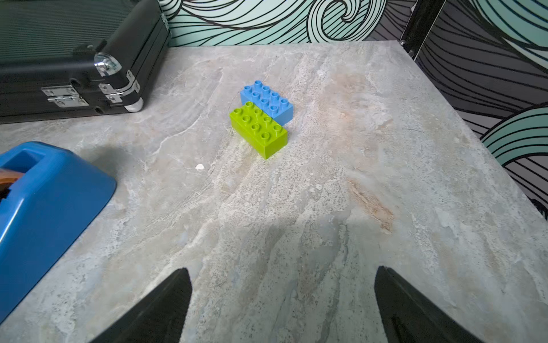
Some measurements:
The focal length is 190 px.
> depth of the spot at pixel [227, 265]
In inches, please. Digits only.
6.1
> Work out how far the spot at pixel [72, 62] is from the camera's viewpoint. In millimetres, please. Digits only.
199
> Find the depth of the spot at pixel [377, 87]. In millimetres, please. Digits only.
301
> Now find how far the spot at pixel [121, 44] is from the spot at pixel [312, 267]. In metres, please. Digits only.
0.312
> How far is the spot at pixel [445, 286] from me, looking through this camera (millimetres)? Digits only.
151
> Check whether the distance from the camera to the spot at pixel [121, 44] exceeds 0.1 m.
yes
